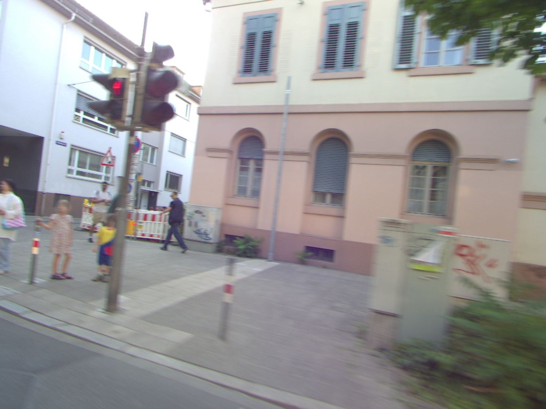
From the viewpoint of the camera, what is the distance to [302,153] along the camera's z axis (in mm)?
10029

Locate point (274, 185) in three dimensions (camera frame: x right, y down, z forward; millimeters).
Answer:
(26, -562, 10350)

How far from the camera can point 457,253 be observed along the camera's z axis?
3.81 metres

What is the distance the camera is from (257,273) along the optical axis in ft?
26.9

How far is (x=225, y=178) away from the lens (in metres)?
10.9

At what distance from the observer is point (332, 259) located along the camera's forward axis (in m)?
9.69

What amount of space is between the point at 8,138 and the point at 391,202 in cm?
2054

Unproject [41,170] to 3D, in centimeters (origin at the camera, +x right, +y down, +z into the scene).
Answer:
(-1222, -175, 1738)

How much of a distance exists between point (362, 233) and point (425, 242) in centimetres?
553

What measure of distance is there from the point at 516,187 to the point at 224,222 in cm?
797

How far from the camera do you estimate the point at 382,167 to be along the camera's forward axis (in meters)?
9.36

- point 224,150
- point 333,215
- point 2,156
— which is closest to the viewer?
point 333,215

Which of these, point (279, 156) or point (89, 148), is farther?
point (89, 148)

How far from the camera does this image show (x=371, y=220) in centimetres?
933

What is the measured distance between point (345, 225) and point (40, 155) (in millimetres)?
16633

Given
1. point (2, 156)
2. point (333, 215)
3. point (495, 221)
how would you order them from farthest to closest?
point (2, 156) > point (333, 215) > point (495, 221)

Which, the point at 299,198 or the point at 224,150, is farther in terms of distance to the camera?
the point at 224,150

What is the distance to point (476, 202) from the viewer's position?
8544 millimetres

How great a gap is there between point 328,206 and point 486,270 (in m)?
4.80

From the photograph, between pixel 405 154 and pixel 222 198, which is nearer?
pixel 405 154

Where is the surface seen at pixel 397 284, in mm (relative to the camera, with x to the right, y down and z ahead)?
(1454, 901, 3993)

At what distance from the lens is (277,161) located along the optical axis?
10.3 metres

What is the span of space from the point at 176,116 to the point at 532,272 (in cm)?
891
